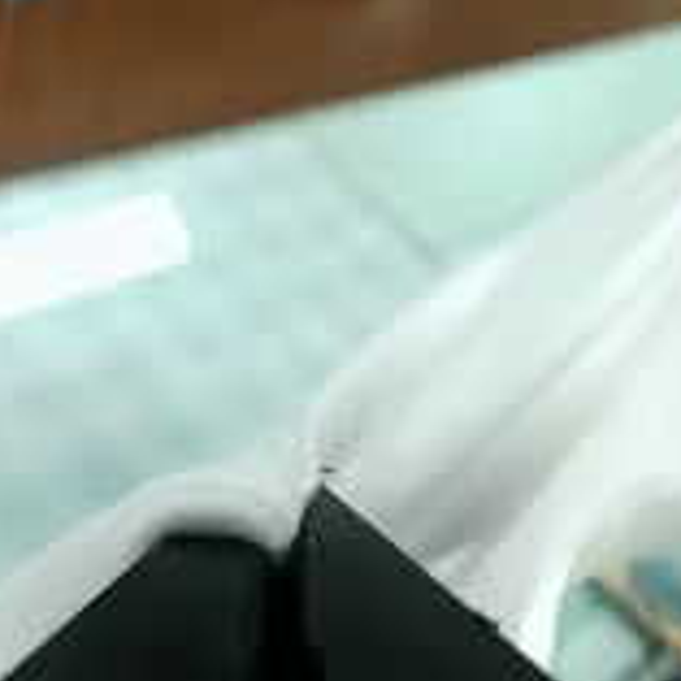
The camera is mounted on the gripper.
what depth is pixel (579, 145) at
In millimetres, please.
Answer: 1374 millimetres
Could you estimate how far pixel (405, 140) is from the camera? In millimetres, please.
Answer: 1227 millimetres
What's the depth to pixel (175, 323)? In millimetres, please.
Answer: 894 millimetres
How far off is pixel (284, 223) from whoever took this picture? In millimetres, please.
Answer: 1042 millimetres
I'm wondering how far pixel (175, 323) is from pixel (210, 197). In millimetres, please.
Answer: 183 millimetres
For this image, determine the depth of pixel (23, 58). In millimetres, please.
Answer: 2096 millimetres
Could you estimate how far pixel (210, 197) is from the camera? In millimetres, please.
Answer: 1026 millimetres
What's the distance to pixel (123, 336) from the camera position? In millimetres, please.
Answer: 861 millimetres
